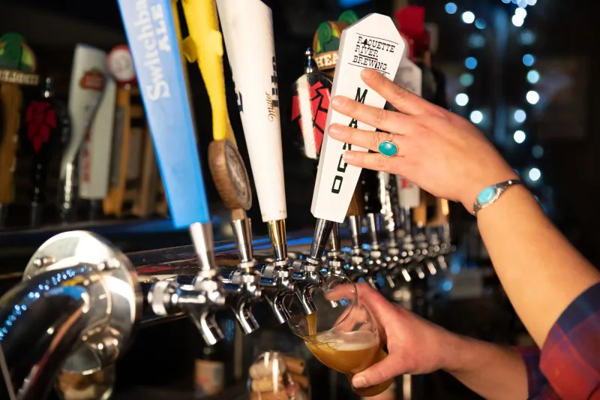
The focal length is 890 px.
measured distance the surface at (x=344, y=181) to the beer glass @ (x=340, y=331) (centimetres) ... 17
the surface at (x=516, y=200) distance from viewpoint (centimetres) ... 96
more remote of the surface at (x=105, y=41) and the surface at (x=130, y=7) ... surface at (x=105, y=41)
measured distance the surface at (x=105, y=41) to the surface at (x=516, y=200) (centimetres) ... 55
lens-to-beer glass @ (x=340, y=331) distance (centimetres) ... 102
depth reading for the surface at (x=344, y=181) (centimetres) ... 100
